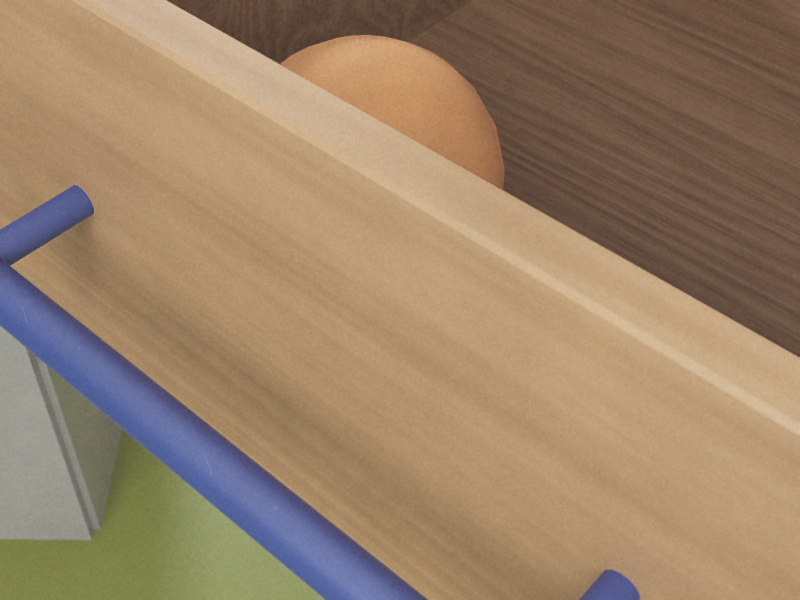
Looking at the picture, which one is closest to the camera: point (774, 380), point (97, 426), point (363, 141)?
point (774, 380)

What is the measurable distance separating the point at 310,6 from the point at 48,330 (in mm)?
170

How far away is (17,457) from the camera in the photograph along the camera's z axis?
0.550 meters

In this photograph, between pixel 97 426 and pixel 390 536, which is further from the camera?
pixel 97 426

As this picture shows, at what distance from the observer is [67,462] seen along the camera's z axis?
55.7cm

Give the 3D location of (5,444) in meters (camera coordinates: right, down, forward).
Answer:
(-0.184, 0.068, 0.543)

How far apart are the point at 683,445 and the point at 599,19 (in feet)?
0.950

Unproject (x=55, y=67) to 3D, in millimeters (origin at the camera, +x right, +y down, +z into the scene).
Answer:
(-71, -48, 239)

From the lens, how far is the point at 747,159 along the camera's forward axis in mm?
372

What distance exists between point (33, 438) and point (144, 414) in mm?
345

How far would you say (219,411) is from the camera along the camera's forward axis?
0.283 m

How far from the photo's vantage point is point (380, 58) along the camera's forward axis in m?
0.283

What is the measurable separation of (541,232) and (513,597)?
89 millimetres

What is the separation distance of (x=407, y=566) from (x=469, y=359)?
0.081 meters

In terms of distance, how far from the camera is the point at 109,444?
0.623 m

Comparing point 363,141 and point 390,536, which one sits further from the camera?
point 390,536

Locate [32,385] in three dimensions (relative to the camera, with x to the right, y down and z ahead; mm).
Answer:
(-162, 38, 511)

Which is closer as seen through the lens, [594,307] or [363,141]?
[594,307]

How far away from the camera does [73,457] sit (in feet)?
1.838

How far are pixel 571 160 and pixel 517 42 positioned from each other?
0.067 metres

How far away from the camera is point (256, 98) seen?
197 millimetres

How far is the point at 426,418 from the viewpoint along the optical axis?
0.214 metres

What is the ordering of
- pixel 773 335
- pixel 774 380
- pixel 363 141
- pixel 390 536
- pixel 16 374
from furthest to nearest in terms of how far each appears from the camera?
pixel 16 374 → pixel 773 335 → pixel 390 536 → pixel 363 141 → pixel 774 380
